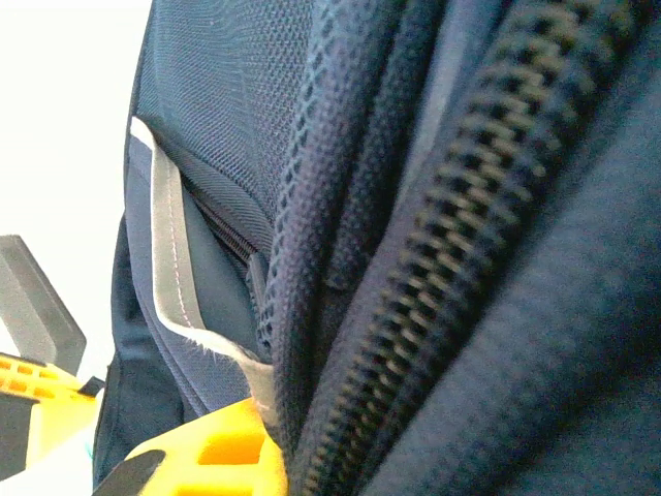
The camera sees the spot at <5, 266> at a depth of 42 centimetres.
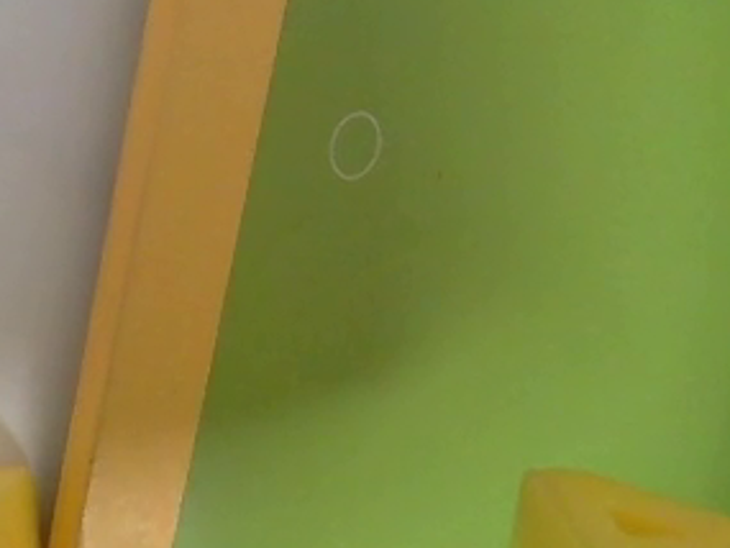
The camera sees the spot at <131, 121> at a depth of 8 centimetres.
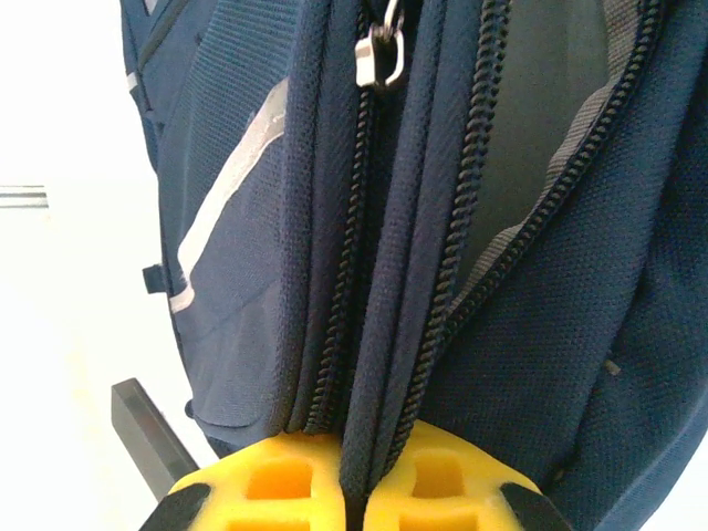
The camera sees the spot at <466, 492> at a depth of 6 centimetres.
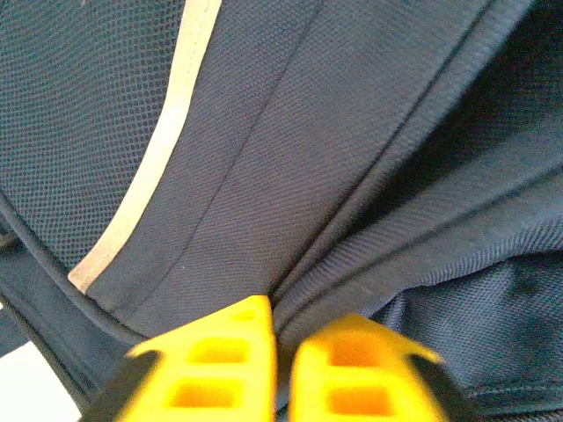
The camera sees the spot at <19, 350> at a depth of 20 centimetres.
